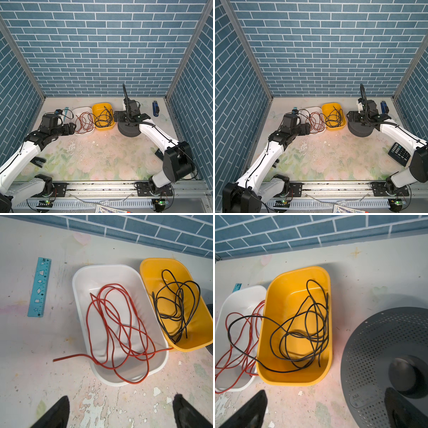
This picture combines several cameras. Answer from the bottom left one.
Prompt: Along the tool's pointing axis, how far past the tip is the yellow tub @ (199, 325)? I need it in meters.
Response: 0.257 meters

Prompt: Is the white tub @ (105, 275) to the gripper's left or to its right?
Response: Left

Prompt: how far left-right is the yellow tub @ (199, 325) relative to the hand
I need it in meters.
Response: Right: 0.238 meters

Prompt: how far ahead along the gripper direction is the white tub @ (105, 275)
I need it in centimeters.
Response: 27.6 centimeters

